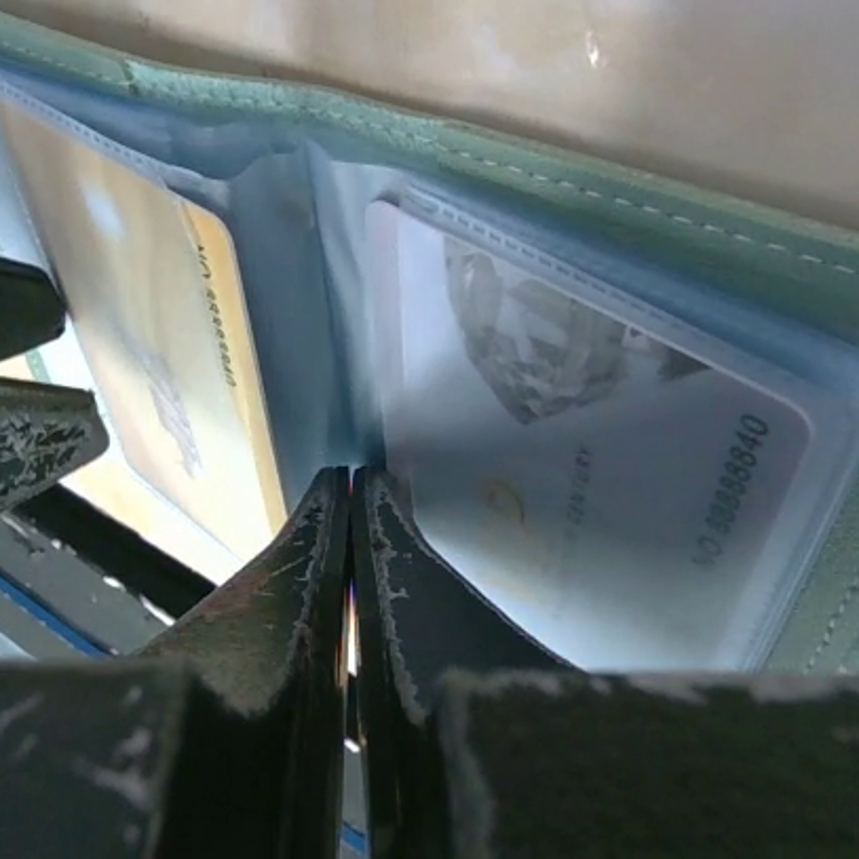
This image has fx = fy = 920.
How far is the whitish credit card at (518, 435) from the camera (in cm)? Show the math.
True span ≈ 5.2 cm
Edges: (378, 355), (751, 569)
Span in pixels = sqrt((751 - 378)^2 + (569 - 355)^2) = 430 px
Depth = focal length * true span / span in pixels = 920 * 5.2 / 430 = 11.1 cm
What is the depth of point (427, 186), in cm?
10.1
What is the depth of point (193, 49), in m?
0.119
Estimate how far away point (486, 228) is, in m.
0.097
